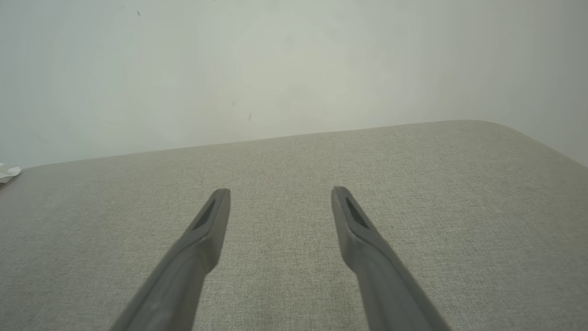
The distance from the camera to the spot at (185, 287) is 6.5 cm.
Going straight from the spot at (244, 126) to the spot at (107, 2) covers 37.1 cm.
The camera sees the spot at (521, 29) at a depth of 52.7 cm.
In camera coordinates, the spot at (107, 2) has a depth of 53.1 cm.
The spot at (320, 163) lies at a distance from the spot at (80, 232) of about 29.1 cm.
